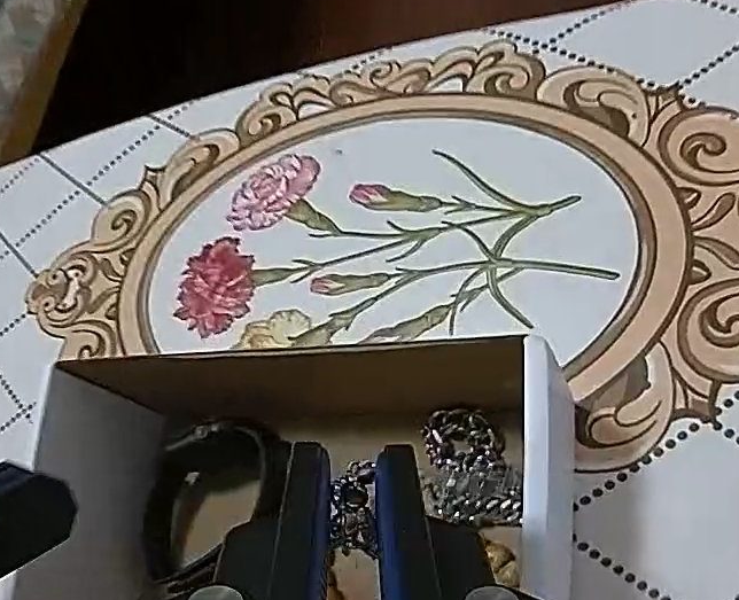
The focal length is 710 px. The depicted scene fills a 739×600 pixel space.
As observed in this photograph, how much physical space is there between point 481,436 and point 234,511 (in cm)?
10.3

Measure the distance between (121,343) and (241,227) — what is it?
81 mm

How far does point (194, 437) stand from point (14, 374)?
0.166 metres

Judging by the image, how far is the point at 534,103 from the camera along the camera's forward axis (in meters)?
0.288

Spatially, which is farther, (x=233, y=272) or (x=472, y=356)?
(x=233, y=272)

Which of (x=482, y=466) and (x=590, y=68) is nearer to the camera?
(x=482, y=466)

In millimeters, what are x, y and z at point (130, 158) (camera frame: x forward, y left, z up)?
(379, 135, 80)

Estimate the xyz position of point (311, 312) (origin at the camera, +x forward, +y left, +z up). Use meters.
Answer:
(0.291, 0.024, -0.005)

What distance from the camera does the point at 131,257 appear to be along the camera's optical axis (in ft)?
1.141

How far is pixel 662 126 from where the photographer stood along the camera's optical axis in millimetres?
260

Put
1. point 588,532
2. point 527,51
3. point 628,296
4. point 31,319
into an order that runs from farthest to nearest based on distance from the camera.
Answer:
point 31,319 → point 527,51 → point 628,296 → point 588,532

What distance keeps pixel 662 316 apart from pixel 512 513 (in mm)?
85

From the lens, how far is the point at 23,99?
0.581 meters

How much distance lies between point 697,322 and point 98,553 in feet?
0.775

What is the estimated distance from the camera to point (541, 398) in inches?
6.65

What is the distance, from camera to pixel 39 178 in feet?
1.352

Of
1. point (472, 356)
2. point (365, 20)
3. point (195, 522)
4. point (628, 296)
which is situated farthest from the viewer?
point (365, 20)

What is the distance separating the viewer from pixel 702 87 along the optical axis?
10.18 inches

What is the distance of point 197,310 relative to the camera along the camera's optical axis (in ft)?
1.037

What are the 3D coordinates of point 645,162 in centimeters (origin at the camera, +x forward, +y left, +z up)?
(25.8, -10.8, 5.3)

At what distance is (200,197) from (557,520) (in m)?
0.241

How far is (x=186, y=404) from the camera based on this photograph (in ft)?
0.866

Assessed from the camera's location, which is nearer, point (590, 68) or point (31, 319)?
point (590, 68)
